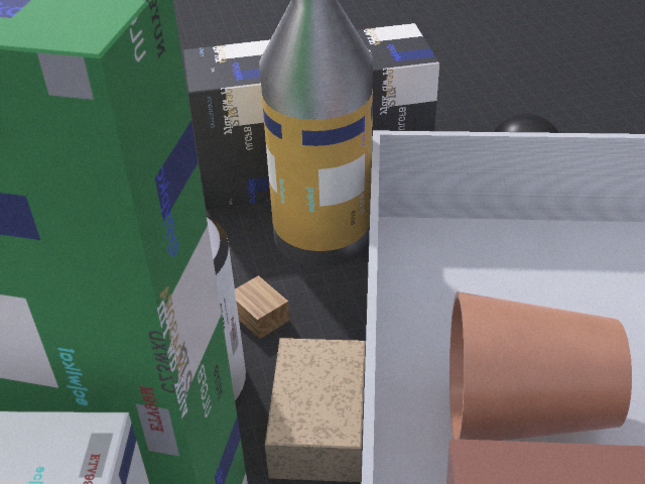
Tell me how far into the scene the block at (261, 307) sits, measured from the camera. Around 51.9 cm.
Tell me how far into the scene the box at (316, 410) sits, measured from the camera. Around 43.9 cm.
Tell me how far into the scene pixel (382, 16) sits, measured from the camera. Around 86.0 cm.
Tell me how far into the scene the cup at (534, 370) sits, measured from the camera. Around 40.6 cm.
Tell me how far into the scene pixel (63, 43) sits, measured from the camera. Around 22.1 cm.
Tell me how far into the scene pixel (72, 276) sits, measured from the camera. Around 27.7 cm.
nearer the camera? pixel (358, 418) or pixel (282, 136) Pixel (358, 418) is closer to the camera.
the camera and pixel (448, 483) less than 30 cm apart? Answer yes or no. no
